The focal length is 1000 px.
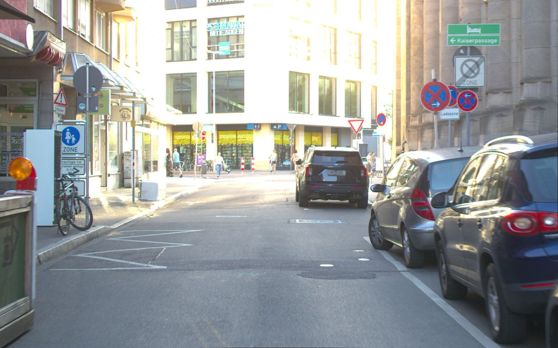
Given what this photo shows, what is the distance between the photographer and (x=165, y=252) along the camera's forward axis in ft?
51.3

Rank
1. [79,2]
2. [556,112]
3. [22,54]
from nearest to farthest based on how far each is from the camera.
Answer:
[556,112] → [22,54] → [79,2]

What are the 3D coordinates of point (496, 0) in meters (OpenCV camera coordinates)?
(5.85, -4.52, 26.57)

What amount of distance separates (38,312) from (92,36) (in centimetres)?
2518

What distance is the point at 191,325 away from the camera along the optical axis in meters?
8.98

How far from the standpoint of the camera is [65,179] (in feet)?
57.4

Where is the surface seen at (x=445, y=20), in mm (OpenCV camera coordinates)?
(5695, -5041, 33680)

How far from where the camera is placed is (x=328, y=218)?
23312 mm

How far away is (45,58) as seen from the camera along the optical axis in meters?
25.4

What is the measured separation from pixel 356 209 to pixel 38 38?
31.1 feet

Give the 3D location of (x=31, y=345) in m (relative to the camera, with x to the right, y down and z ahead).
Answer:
(-2.01, 1.42, 8.13)

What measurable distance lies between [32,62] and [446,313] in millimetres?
18699

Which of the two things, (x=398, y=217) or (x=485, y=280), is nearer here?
(x=485, y=280)

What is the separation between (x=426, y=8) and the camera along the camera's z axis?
37.1 m

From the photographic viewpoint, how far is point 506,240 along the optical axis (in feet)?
25.9

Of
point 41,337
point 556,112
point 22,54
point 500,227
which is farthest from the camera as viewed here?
point 22,54

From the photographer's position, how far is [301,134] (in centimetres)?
7979

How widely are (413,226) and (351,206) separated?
1483 cm

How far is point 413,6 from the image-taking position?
37.9 metres

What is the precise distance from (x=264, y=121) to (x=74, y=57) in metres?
51.1

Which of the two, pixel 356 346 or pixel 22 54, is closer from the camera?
pixel 356 346

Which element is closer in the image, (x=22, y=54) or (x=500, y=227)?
(x=500, y=227)

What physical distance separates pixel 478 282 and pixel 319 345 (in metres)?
1.82
